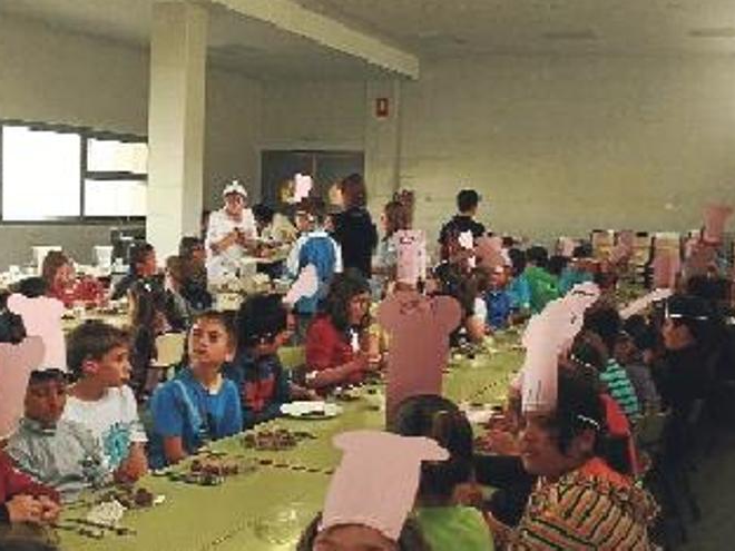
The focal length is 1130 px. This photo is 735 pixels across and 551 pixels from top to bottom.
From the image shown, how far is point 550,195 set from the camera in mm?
13428

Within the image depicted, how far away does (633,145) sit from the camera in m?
13.1

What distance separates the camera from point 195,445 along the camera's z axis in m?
3.67

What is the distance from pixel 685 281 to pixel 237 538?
5.73 metres

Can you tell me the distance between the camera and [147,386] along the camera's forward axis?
18.4 feet

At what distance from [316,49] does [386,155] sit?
2873 millimetres

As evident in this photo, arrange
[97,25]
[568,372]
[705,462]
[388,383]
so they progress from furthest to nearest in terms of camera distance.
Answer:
1. [97,25]
2. [705,462]
3. [388,383]
4. [568,372]

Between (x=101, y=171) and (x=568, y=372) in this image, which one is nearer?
(x=568, y=372)

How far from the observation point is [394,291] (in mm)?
4444

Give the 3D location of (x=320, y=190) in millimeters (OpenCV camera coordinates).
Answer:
(-619, -1107, 14733)

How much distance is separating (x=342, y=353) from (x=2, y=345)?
2.66 metres

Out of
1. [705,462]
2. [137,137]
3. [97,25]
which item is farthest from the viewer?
[137,137]

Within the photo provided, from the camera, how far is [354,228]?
7.23 metres

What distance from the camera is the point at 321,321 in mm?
5091

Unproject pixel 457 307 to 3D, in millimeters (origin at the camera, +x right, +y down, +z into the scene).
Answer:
(277, 100, 3494)

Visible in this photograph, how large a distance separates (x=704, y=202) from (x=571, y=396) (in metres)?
10.6

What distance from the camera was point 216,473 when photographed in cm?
304

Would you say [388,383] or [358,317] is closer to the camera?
[388,383]

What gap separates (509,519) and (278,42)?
8.41 m

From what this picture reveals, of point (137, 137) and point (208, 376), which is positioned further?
point (137, 137)

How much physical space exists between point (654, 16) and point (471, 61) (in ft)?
13.0

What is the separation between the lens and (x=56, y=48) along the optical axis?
1099cm

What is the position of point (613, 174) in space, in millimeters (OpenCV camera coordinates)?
(2851, -1177, 13153)
